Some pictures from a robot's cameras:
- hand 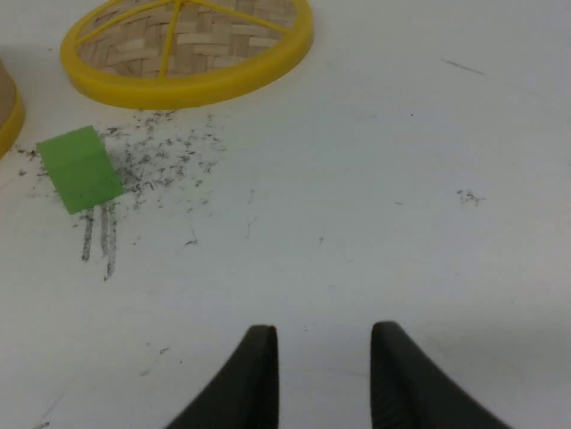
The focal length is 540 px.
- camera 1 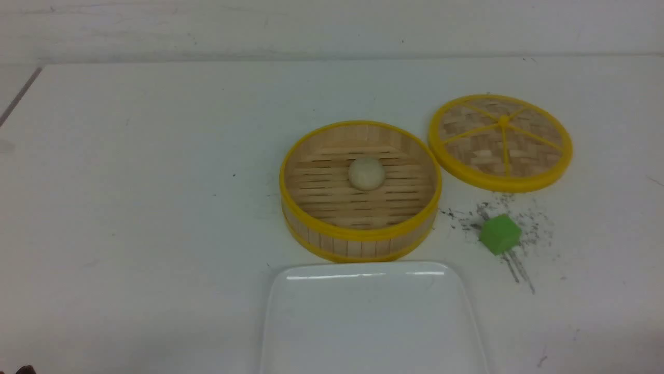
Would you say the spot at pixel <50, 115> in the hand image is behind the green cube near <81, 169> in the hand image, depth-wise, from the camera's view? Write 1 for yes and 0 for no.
1

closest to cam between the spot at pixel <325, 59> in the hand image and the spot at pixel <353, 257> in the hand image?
The spot at pixel <353, 257> in the hand image

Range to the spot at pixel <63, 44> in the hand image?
About 462 mm

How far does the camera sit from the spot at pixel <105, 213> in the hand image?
About 329 mm

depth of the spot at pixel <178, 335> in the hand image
About 258 mm

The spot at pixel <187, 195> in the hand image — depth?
About 333 mm

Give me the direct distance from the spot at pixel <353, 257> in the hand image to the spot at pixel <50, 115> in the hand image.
About 270 mm

